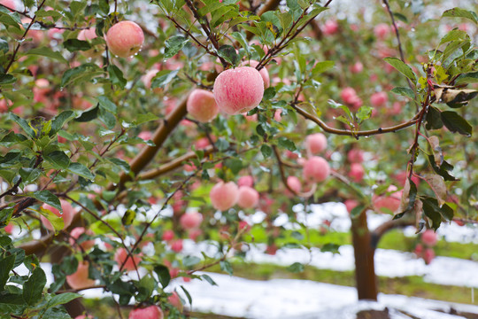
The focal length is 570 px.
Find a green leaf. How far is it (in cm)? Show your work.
Position in the image: (47, 53)
Edge pixels: (28, 50), (67, 61)
Apparent span = √((67 − 28)² + (61 − 50)²) = 41 px
Real span ≈ 8.3 cm
Distance = focal length × real span ÷ apparent span = 570 × 8.3 ÷ 41 = 115.4 cm
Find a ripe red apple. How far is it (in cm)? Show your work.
Position in the image: (238, 89)
Edge pixels: (217, 103), (261, 76)
Apparent span = √((261 − 217)² + (103 − 76)²) = 52 px
Real span ≈ 8.7 cm
Distance = focal length × real span ÷ apparent span = 570 × 8.7 ÷ 52 = 95.4 cm
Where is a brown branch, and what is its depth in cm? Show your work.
Position in the image: (355, 132)
Edge pixels: (292, 107), (415, 123)
Apparent span = √((415 − 292)² + (123 − 107)²) = 124 px
Real span ≈ 22.9 cm
Distance = focal length × real span ÷ apparent span = 570 × 22.9 ÷ 124 = 105.3 cm
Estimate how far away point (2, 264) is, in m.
0.879
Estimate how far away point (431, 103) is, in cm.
94.9
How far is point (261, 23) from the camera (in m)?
0.956
